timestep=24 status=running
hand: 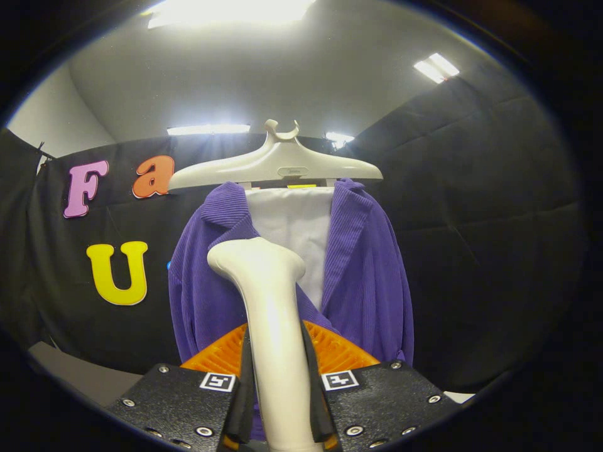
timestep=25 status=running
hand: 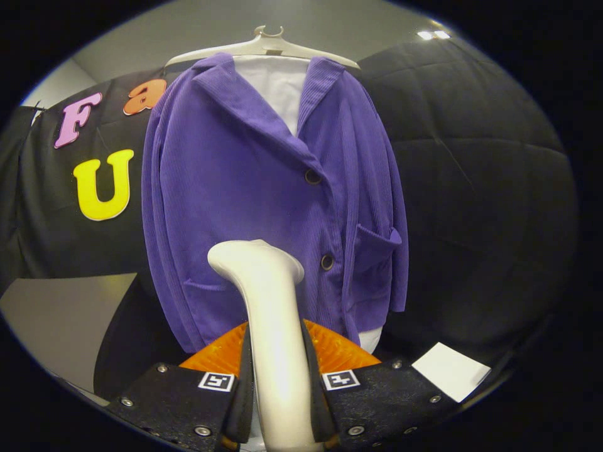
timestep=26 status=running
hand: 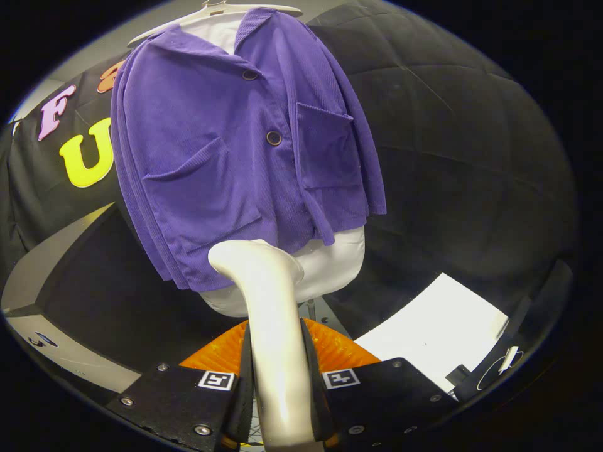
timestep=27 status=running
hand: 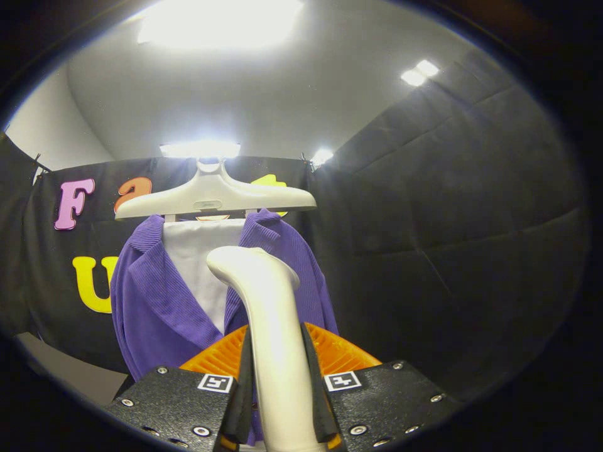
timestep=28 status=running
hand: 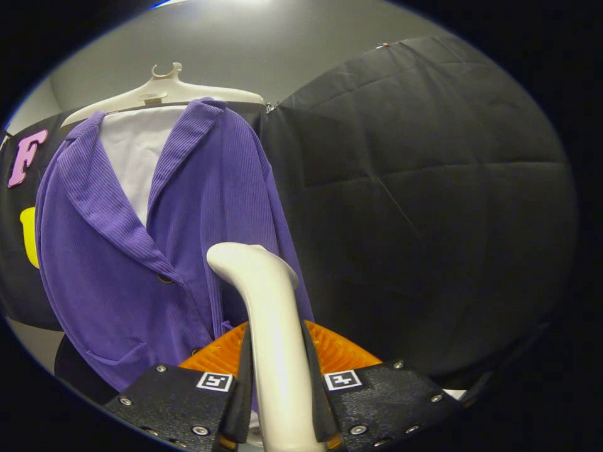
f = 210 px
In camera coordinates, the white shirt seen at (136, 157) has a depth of 19.2 cm.
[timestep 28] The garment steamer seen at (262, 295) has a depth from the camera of 12.7 cm.
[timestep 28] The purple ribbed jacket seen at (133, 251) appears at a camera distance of 15.6 cm.
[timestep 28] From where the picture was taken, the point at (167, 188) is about 20.3 cm away.
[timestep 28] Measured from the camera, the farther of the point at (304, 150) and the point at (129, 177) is the point at (304, 150).
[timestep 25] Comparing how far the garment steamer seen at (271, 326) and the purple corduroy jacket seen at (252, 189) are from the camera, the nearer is the garment steamer.
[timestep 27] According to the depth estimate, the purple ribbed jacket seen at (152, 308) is 20.4 cm from the camera.
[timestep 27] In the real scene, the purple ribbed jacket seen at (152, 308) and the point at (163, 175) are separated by 101.3 cm, point to point.
